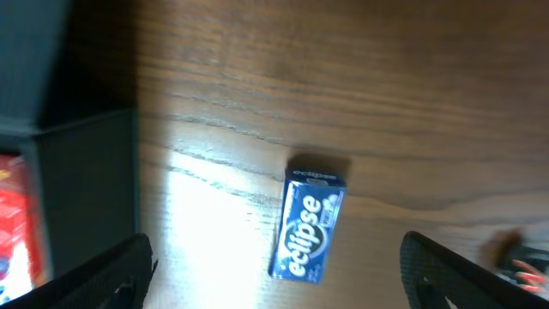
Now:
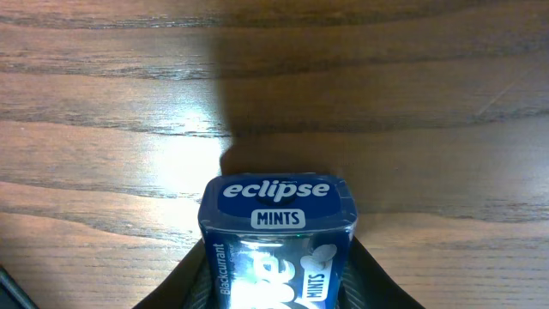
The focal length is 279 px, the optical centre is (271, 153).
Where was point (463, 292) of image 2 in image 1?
[390, 253]
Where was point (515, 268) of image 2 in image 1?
hidden
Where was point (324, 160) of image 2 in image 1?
[335, 167]
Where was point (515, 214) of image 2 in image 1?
[412, 207]
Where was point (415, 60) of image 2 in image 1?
[375, 133]
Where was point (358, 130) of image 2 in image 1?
[351, 156]
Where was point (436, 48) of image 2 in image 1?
[382, 130]
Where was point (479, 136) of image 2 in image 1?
[397, 166]
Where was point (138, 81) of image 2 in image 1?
[270, 120]
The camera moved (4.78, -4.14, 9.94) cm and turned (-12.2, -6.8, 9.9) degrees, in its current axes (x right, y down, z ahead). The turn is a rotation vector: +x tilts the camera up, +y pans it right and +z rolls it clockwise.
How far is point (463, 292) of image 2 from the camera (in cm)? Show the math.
In image 1: (390, 253)
Lens distortion: small
Without the rotation = (390, 253) rotated by (12.2, 6.8, -9.9) degrees = (436, 169)
Shift in y = 169 - 292 = -123 px
Pixels from centre = 169 - 153 = 16 px
Depth = (focal length * move down - pixels from centre * move ahead) / shift = (279 * (-4.14) - 16 * 9.94) / (-123) = (-1155.06 - 159.04) / (-123) = -1314.1 / (-123) = 10.7 cm
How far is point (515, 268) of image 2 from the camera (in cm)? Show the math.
In image 1: hidden, so can't triangulate
Depth by eye ~ 10.0 cm
